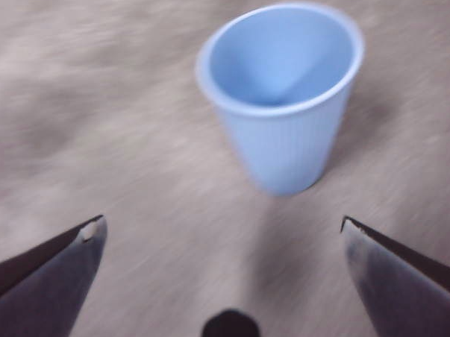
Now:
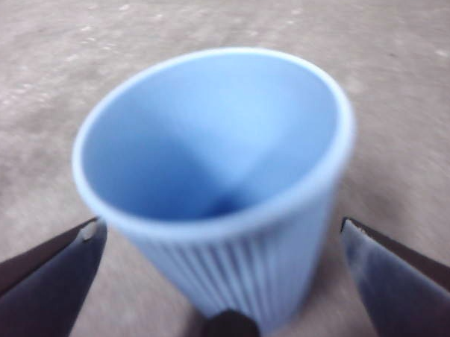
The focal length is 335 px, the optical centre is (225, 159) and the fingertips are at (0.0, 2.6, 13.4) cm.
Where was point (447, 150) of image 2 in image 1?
[436, 72]
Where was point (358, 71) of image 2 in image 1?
[374, 6]
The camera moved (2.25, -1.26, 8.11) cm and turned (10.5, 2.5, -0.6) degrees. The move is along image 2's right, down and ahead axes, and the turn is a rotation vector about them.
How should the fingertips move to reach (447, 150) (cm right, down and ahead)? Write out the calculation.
Same point in image 1: (436, 72)
Lens distortion: small
With the camera's turn undone = (436, 72) rotated by (-10.5, -2.5, 0.6) degrees = (411, 139)
Parallax in x = 411 - 447 = -36 px
Pixels from centre = 411 - 225 = 186 px
Depth = (focal length * move right - pixels from centre * move ahead) / parallax = (335 * 2.25 - 186 * 8.11) / (-36) = (753.75 - 1508.46) / (-36) = -754.71 / (-36) = 21.0 cm
Right of the camera = (x - centre x) * depth / focal length = (447 - 225) * 21.0 / 335 = 13.9 cm
Down from the camera = (y - centre y) * depth / focal length = (150 - 159) * 21.0 / 335 = -0.6 cm
Offset = (right, down, depth) - fingertips = (13.9, -0.6, 21.0) - (0.0, 2.6, 13.4) = (13.9, -3.2, 7.6) cm
Between the fingers? no
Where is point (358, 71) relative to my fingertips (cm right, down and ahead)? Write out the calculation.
Same point in image 1: (374, 6)
Lens distortion: small
With the camera's turn undone = (374, 6) rotated by (-10.5, -2.5, 0.6) degrees = (349, 78)
Parallax in x = 349 - 358 = -9 px, too small to triangulate
Depth ≈ 28.7 cm
Right of the camera = (x - centre x) * depth / focal length = (358 - 225) * 28.7 / 335 = 11.4 cm
Down from the camera = (y - centre y) * depth / focal length = (71 - 159) * 28.7 / 335 = -7.5 cm
Offset = (right, down, depth) - fingertips = (11.4, -7.5, 28.7) - (0.0, 2.6, 13.4) = (11.4, -10.1, 15.3) cm
Between the fingers? no
